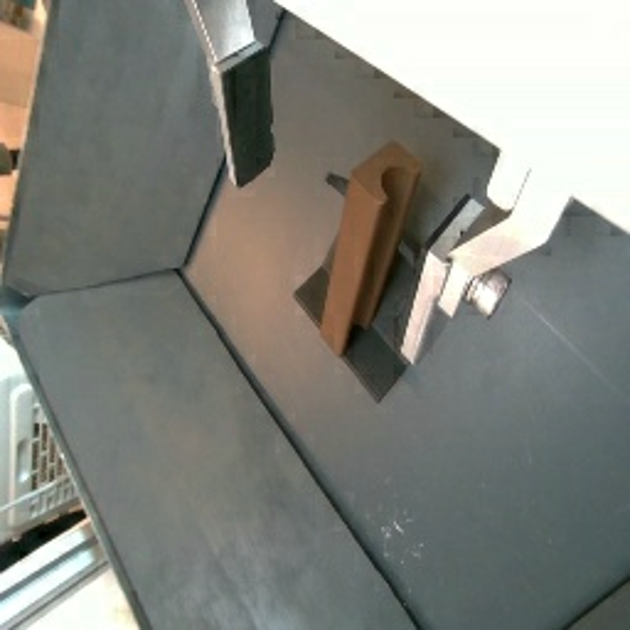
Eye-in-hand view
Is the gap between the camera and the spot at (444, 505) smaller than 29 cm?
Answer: No
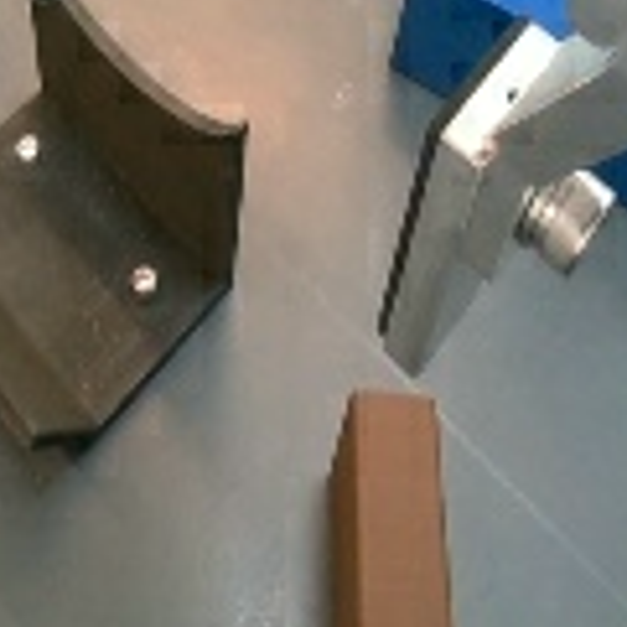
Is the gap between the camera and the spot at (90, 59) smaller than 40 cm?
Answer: Yes
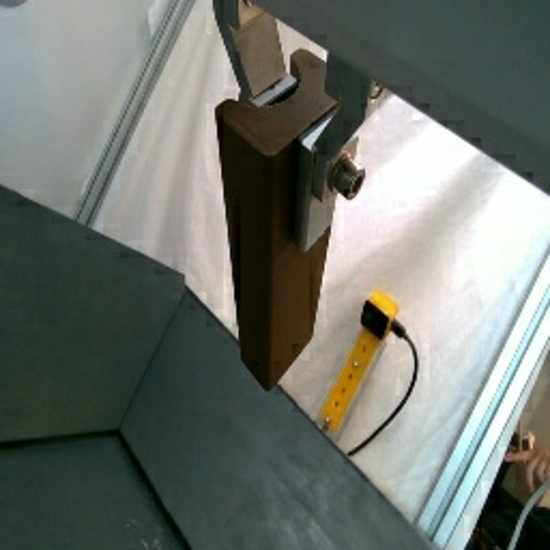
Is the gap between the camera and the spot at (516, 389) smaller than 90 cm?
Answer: Yes
